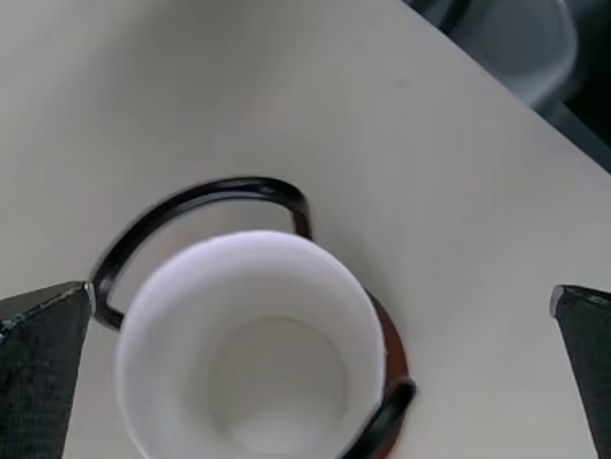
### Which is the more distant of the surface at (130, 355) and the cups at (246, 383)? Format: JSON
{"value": "cups at (246, 383)"}

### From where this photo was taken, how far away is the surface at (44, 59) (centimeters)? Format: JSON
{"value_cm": 32}

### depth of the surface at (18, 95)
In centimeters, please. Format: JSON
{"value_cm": 32}

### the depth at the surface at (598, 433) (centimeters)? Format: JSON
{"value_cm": 9}

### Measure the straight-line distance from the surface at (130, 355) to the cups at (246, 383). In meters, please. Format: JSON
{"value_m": 0.09}

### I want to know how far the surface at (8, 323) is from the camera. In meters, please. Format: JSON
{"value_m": 0.07}

